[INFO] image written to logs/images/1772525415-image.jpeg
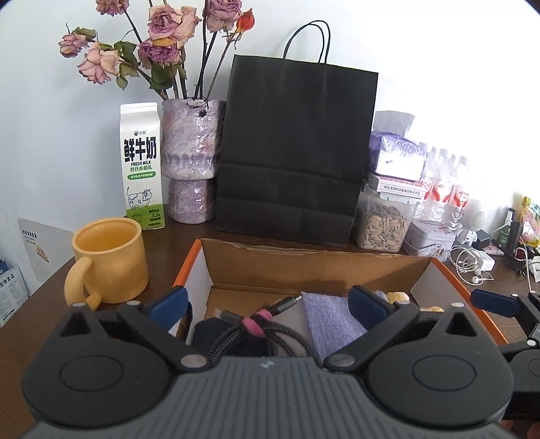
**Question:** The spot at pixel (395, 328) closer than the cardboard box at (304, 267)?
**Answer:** yes

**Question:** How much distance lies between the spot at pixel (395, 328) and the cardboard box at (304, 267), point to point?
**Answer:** around 0.23 m

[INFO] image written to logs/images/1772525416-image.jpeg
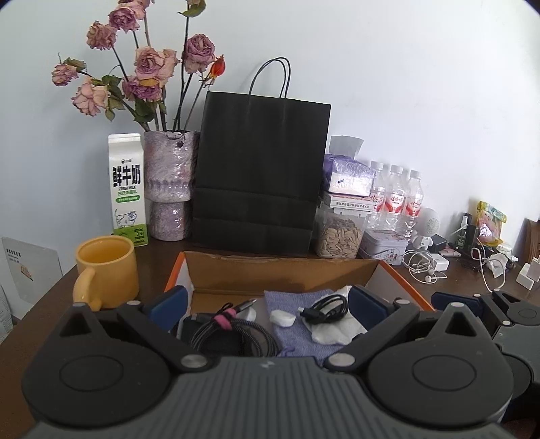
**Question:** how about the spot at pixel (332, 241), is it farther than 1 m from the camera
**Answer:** no

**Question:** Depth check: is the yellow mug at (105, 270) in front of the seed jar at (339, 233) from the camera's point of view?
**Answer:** yes

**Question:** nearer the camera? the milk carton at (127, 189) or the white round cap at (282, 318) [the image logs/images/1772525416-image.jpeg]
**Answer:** the white round cap

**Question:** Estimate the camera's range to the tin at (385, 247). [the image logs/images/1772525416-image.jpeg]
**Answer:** around 0.53 m

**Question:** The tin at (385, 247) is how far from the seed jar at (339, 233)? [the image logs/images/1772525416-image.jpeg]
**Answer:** around 0.12 m

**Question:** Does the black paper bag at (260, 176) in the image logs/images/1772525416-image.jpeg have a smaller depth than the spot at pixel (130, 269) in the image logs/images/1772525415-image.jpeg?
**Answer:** no

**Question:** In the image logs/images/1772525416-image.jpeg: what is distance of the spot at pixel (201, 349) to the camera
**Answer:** around 0.23 m

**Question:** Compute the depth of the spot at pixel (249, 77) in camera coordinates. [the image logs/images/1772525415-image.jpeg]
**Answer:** around 0.38 m

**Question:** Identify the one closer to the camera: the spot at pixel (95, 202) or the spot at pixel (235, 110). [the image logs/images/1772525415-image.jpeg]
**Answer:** the spot at pixel (235, 110)

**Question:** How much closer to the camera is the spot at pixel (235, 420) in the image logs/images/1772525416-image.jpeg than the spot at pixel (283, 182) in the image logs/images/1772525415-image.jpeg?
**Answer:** 0.40 m

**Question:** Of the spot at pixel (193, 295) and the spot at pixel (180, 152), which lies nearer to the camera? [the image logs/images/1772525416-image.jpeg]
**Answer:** the spot at pixel (193, 295)

